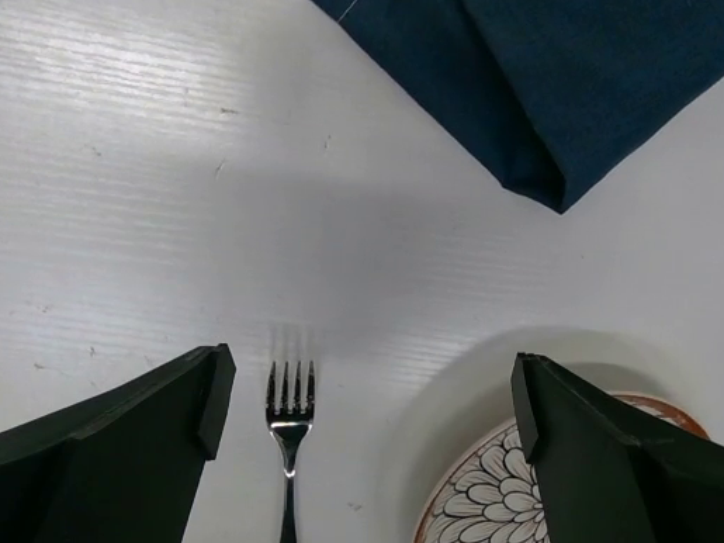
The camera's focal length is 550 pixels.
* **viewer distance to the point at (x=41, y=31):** 9 in.
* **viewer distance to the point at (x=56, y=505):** 3 in.
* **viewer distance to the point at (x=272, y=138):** 10 in.
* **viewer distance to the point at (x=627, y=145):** 10 in.
